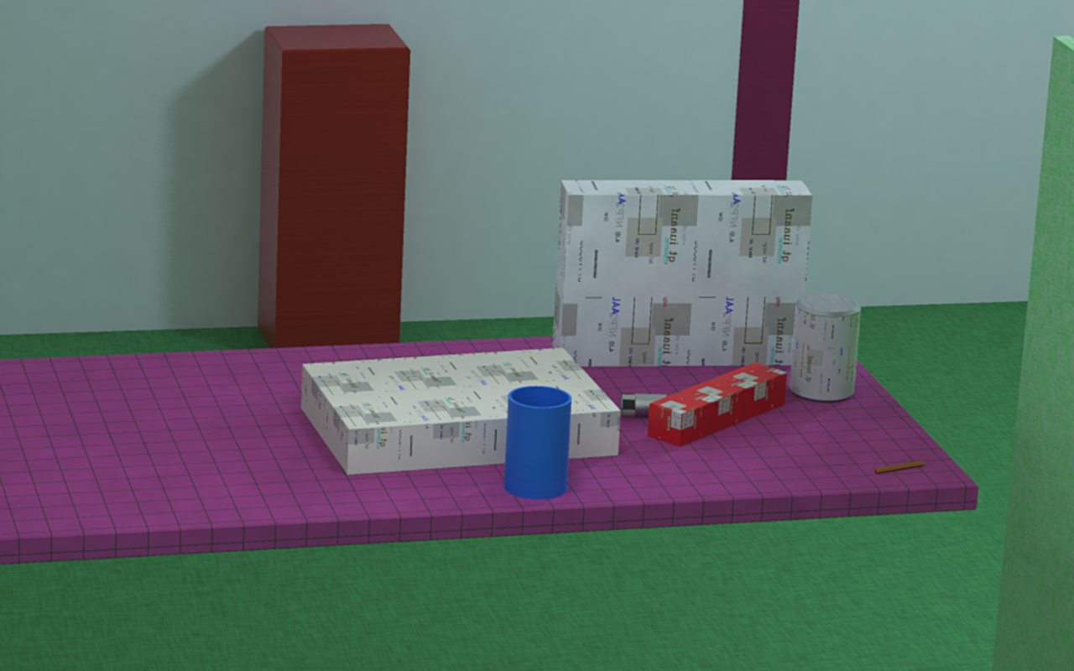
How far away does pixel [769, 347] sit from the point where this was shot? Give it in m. 4.35 meters.
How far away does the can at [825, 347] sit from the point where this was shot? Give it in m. 4.22 meters.
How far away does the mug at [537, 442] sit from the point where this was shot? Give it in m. 3.91 meters.
